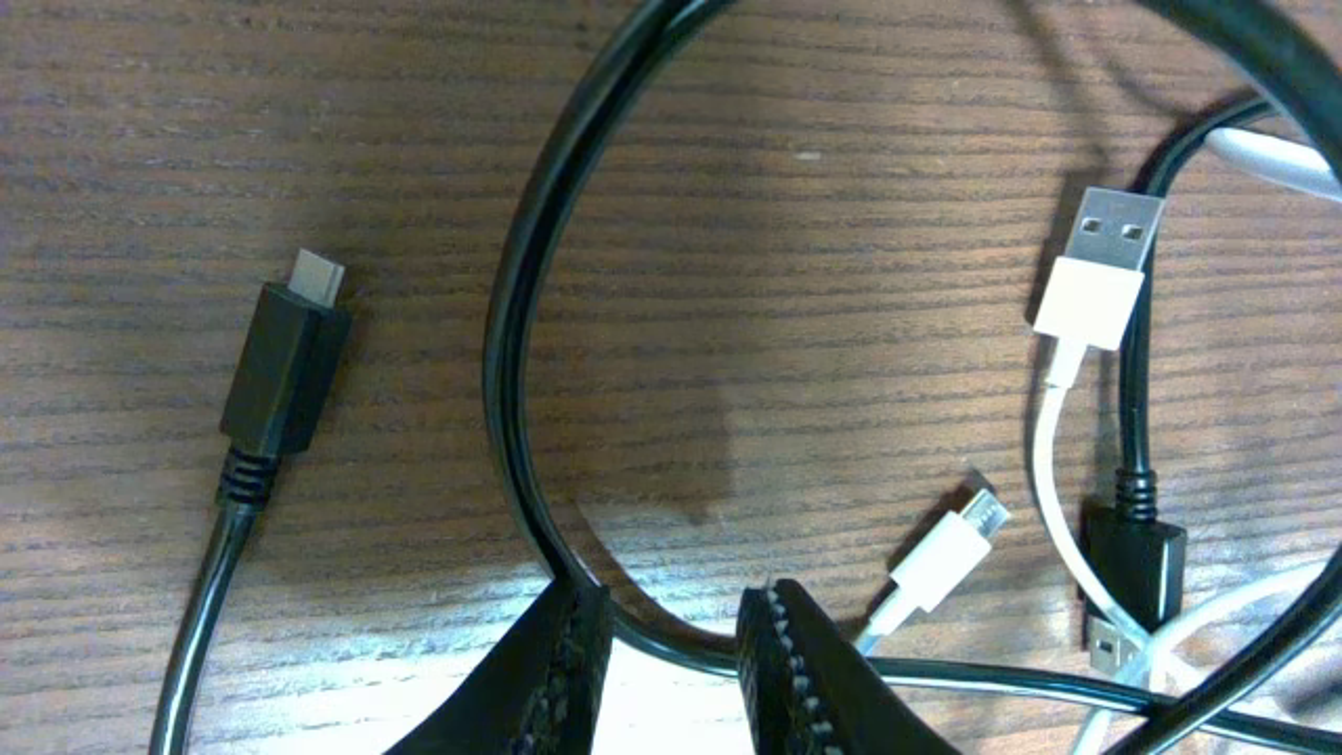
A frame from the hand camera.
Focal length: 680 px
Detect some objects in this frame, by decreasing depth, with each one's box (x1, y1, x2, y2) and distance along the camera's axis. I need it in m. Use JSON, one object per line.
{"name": "white usb cable", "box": [1072, 564, 1323, 755], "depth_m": 0.140}
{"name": "black usb cable", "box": [1084, 94, 1275, 675], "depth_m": 0.126}
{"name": "white usb cable", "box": [856, 489, 1011, 654], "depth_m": 0.122}
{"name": "white usb cable", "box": [1032, 187, 1164, 648], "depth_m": 0.116}
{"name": "black usb cable", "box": [149, 250, 350, 755], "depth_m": 0.088}
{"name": "black usb cable", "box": [482, 0, 1342, 749], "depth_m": 0.078}

